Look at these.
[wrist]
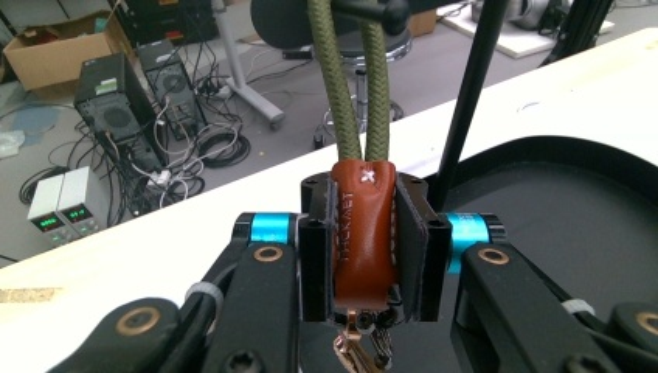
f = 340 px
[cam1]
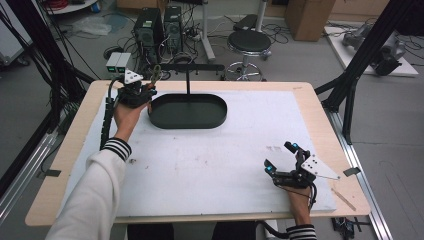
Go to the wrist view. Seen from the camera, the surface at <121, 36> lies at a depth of 6.7 ft.
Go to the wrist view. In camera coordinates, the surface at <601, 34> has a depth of 6.5 ft.
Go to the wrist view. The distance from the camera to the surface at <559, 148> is 1.0 ft.
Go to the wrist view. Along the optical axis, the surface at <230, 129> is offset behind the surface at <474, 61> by 4.5 ft.
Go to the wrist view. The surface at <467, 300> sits 0.2 ft from the camera.
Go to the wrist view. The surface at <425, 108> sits 5.1 ft from the camera.
